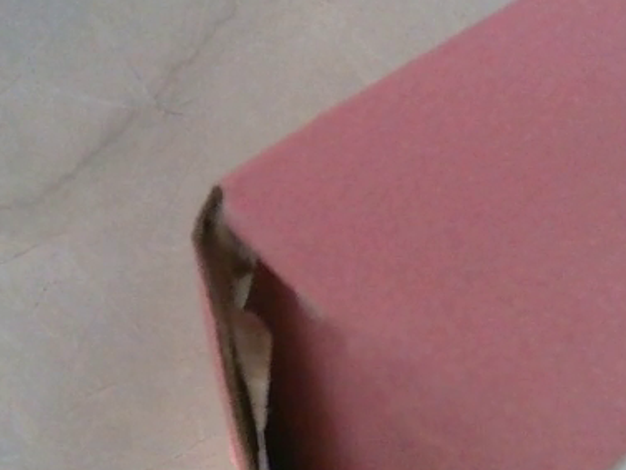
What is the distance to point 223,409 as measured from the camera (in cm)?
24.2

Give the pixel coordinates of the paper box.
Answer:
(538, 276)

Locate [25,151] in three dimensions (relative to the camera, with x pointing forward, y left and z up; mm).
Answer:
(233, 104, 30)

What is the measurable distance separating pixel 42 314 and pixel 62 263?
20mm

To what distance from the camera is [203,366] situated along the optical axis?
0.792 feet

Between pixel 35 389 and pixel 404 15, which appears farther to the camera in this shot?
pixel 404 15

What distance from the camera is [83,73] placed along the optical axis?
0.800 ft

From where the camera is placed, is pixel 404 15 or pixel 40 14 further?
pixel 404 15

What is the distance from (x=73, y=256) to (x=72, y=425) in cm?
6.1

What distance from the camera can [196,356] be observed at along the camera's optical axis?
241mm

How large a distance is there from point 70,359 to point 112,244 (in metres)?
0.044

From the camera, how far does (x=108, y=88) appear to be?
0.246 metres

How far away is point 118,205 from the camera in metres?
0.241

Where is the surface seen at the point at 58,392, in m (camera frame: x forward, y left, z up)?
(0.224, 0.091, -0.056)

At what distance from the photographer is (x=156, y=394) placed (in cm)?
23.5

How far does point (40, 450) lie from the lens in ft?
0.720

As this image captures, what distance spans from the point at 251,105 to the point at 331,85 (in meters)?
0.035
